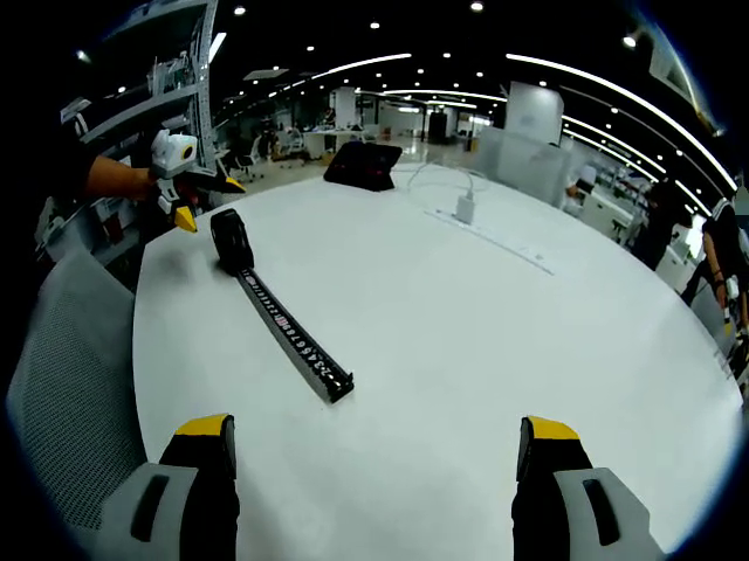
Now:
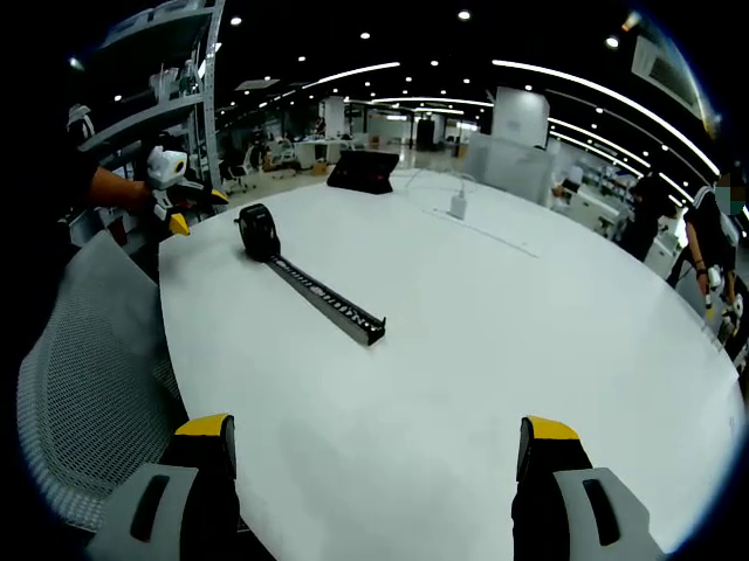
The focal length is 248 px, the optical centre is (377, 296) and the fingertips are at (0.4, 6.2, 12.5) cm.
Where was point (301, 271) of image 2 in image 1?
[269, 293]
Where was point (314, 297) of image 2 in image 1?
[278, 328]
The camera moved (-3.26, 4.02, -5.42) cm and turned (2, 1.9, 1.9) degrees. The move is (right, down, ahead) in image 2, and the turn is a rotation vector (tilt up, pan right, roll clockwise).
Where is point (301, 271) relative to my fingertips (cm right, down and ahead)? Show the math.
In image 1: (269, 293)
Lens distortion: too large to triangulate
Depth by eye ~ 32.5 cm
Right of the camera ~ -10.4 cm
Down from the camera ~ -3.4 cm
From the fingertips = (right, down, depth) - fingertips = (-10.4, -3.4, 32.5) - (0.4, 6.2, 12.5) = (-10.8, -9.6, 20.0) cm
Would the fingertips close on that exact spot? no
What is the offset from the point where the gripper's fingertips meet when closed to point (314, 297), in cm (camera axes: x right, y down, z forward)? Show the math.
In image 1: (278, 328)
Lens distortion: too large to triangulate
Depth by eye ~ 28.5 cm
Right of the camera ~ -7.5 cm
Down from the camera ~ 0.1 cm
From the fingertips = (right, down, depth) - fingertips = (-7.5, 0.1, 28.5) - (0.4, 6.2, 12.5) = (-7.9, -6.1, 16.0) cm
Would the fingertips close on that exact spot? no
